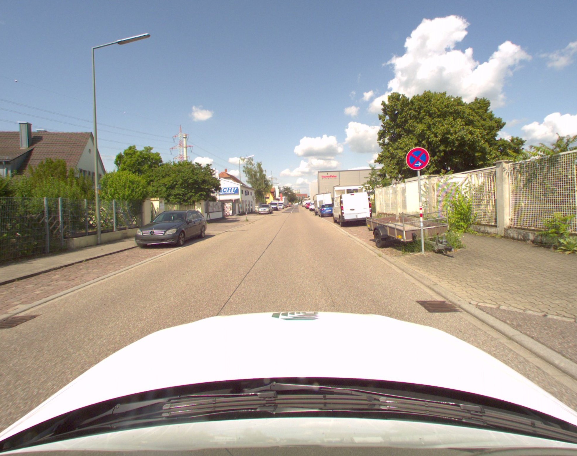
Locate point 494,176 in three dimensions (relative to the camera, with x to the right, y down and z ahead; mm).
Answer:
(6736, -1678, 9160)

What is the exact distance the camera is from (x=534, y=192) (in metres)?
7.79

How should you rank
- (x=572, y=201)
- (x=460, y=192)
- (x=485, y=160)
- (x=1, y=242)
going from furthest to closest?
(x=485, y=160) → (x=460, y=192) → (x=1, y=242) → (x=572, y=201)

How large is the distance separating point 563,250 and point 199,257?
369 inches

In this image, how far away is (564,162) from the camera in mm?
6906

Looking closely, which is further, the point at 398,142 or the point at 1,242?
the point at 398,142

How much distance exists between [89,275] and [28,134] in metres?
30.3

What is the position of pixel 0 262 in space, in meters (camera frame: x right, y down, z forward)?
(-8.32, 0.97, 8.43)

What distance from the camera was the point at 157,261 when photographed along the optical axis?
853 centimetres

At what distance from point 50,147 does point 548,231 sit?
121 feet

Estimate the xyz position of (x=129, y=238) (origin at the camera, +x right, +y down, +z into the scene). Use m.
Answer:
(-7.93, 0.47, 14.42)

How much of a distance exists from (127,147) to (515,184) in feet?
104

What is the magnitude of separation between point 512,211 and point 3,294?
1286cm

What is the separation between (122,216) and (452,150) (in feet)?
89.5

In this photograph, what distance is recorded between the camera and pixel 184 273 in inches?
268

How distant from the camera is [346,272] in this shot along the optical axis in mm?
6345

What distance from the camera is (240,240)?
12893mm

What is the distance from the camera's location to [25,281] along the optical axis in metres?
6.69

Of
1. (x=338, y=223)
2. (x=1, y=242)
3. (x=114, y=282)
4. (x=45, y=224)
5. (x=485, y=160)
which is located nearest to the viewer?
(x=114, y=282)

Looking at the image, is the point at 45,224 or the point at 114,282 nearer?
the point at 114,282

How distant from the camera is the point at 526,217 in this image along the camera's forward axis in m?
8.17

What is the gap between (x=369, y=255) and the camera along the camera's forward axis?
8.24 meters

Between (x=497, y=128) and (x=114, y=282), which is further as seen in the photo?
(x=497, y=128)
